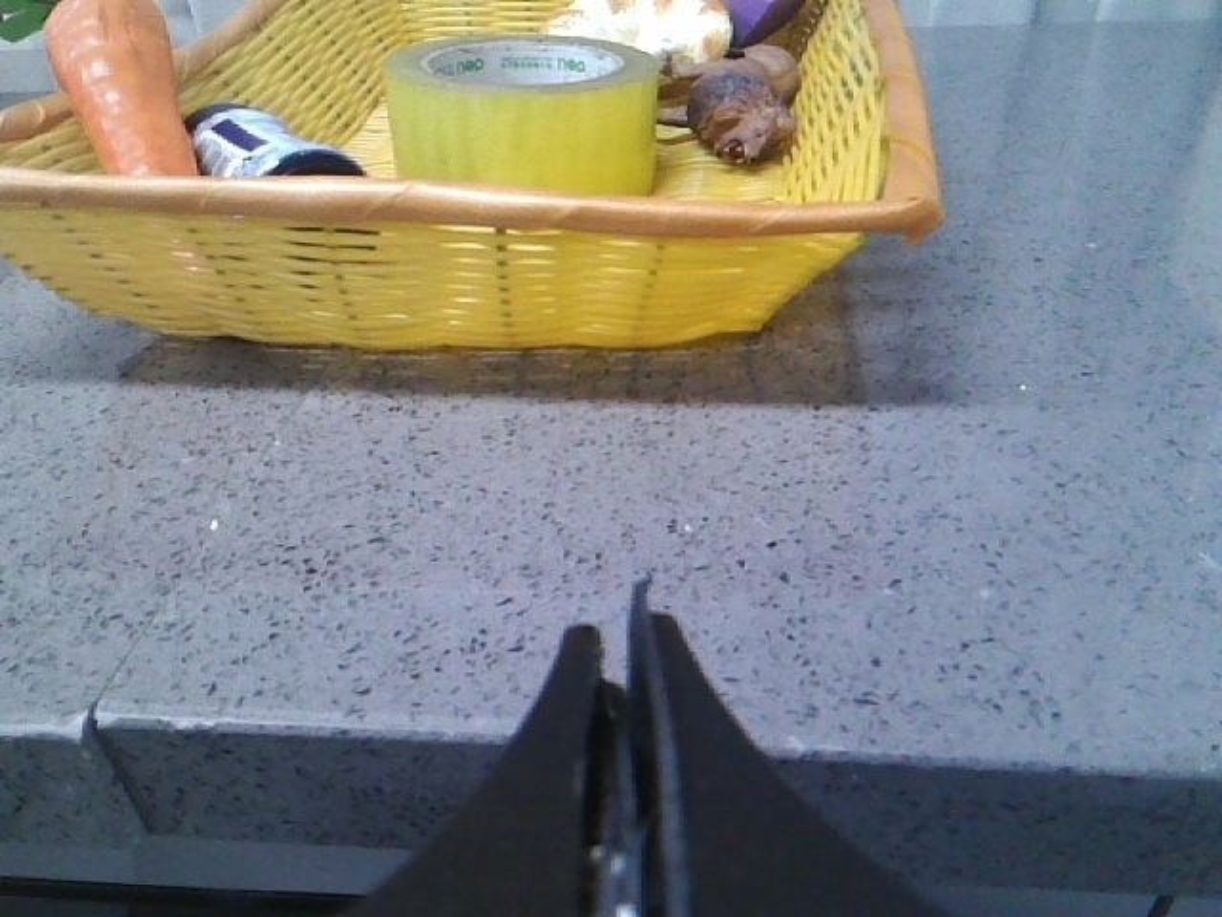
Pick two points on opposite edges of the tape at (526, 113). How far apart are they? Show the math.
Real span ~ 10.4 cm
Edges: (388, 107), (655, 118)
Span in the image = sqrt((655 - 388)**2 + (118 - 107)**2) = 267 px
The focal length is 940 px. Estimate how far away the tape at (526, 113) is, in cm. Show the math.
Distance from the camera = focal length * real span / span in the image = 940 * 10.4 / 267 = 36.6 cm
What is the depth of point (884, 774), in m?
0.171
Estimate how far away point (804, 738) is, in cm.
17.3
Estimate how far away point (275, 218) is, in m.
0.241
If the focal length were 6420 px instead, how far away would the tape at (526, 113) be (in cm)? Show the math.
Distance from the camera = focal length * real span / span in the image = 6420 * 10.4 / 267 = 250.1 cm
